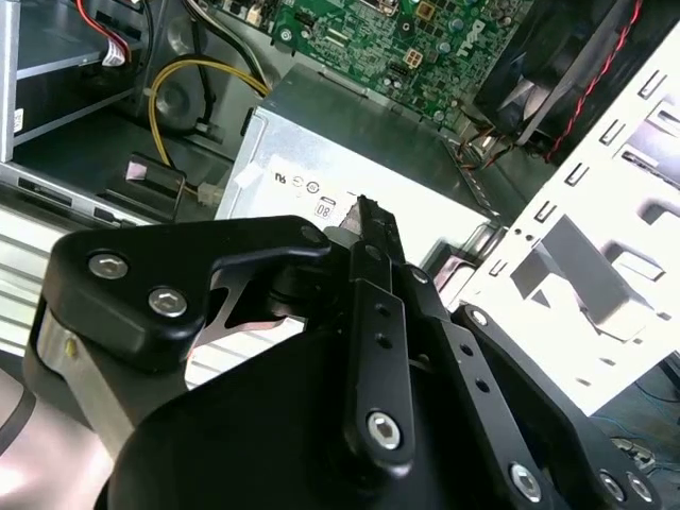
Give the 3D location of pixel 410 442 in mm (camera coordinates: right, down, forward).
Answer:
(11, 29, 65)

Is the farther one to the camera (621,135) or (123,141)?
(123,141)

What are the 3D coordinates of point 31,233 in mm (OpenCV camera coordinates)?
(-165, -10, 223)

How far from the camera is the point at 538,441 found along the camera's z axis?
0.094 m

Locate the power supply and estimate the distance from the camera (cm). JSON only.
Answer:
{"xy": [360, 139], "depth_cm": 22.9}

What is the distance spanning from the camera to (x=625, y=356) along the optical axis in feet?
1.592

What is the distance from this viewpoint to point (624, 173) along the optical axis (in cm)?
36.1

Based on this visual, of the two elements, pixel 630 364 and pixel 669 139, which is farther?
pixel 630 364

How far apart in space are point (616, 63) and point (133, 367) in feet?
0.690

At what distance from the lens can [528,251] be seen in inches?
8.50

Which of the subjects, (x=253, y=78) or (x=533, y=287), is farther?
(x=533, y=287)

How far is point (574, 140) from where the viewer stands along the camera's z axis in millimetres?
194

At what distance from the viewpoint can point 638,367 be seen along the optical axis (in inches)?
19.41

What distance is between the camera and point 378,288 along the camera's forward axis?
0.105m

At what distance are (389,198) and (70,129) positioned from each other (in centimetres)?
22.8

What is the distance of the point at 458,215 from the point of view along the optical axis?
8.73 inches

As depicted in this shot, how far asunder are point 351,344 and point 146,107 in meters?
0.333

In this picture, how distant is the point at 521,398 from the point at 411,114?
28.4 cm
